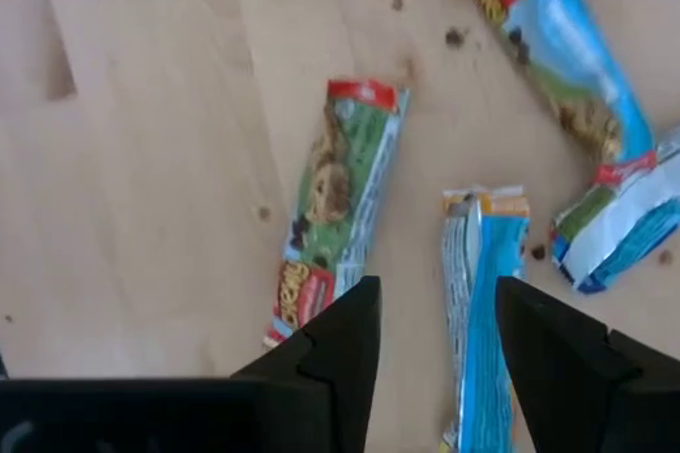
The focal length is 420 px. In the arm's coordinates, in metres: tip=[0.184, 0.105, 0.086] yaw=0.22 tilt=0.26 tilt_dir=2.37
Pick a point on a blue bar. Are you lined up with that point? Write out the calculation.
Blue bar: at (482, 296)
Going straight down, the gripper lands at: (448, 239)
Offset right in the picture ≈ 0.014 m
Offset up in the picture ≈ -0.023 m
Picture right, in the arm's axes = (cos(yaw), sin(yaw)) = (cos(0.22), sin(0.22)) = (0.976, 0.218)
Picture up, in the arm's axes = (-sin(yaw), cos(yaw)) = (-0.218, 0.976)
Move = offset right × picture right + offset up × picture up = 0.014 × (0.976, 0.218) + (-0.023) × (-0.218, 0.976) = (0.019, -0.019) m
Goal = tip + move = (0.184, 0.105) + (0.019, -0.019) = (0.203, 0.086) m
Distance to move = √(0.019² + (-0.019)²) = 0.027 m
Lined up (within 0.02 m)? 0.027 ≥ 0.02, so no
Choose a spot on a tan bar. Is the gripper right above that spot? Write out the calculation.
Tan bar: at (326, 212)
Going straight down, the gripper lands at: (448, 239)
Offset right in the picture ≈ -0.054 m
Offset up in the picture ≈ 0.011 m
Picture right, in the arm's axes = (cos(yaw), sin(yaw)) = (cos(0.22), sin(0.22)) = (0.976, 0.218)
Picture up, in the arm's axes = (-sin(yaw), cos(yaw)) = (-0.218, 0.976)
Move = offset right × picture right + offset up × picture up = -0.054 × (0.976, 0.218) + 0.011 × (-0.218, 0.976) = (-0.055, -0.001) m
Goal = tip + move = (0.184, 0.105) + (-0.055, -0.001) = (0.129, 0.104) m
Distance to move = √((-0.055)² + (-0.001)²) = 0.055 m
Lined up (within 0.02 m)? 0.055 ≥ 0.02, so no
